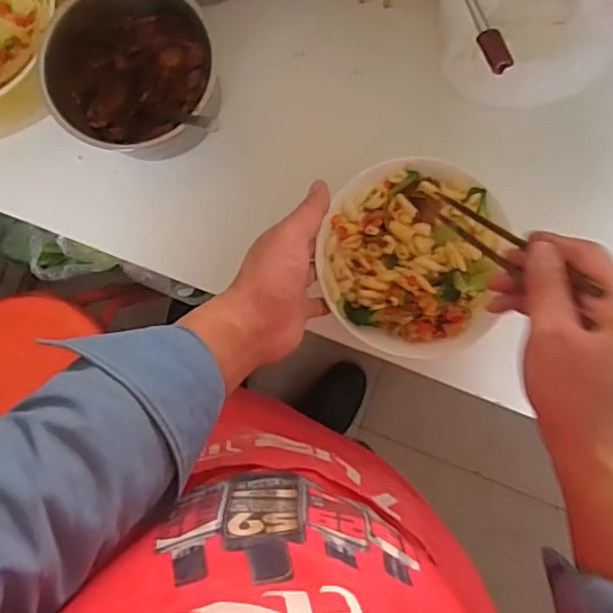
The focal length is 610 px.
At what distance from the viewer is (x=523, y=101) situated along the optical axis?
616mm

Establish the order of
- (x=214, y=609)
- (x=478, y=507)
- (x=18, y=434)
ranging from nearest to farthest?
(x=214, y=609) < (x=18, y=434) < (x=478, y=507)

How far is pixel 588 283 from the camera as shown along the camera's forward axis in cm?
37.2

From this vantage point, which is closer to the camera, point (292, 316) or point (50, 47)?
point (292, 316)

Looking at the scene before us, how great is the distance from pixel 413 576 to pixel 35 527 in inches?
7.68

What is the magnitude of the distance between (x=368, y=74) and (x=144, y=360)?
390 mm

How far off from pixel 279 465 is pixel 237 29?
415 millimetres

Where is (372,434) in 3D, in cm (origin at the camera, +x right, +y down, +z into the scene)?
(13.5, 25.6, 129.5)

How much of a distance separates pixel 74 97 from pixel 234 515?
40.7cm

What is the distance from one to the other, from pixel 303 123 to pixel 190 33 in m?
0.148

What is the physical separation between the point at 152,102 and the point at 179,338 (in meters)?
0.284

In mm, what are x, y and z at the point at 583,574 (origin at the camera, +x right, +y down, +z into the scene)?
(157, 148, 370)

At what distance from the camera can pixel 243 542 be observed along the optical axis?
323 mm

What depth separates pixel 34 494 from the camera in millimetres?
312

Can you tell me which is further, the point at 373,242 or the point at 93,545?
the point at 373,242

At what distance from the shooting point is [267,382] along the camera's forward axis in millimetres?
1228

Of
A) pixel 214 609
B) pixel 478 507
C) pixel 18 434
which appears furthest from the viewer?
pixel 478 507

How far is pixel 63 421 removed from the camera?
0.336 metres

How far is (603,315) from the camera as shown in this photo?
0.363 m

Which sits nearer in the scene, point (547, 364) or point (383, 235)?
point (547, 364)

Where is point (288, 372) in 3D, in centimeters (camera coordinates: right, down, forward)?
(-3.5, 12.5, 123.5)

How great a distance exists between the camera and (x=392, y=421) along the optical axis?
1.290 metres

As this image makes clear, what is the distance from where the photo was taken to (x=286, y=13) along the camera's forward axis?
0.577 m
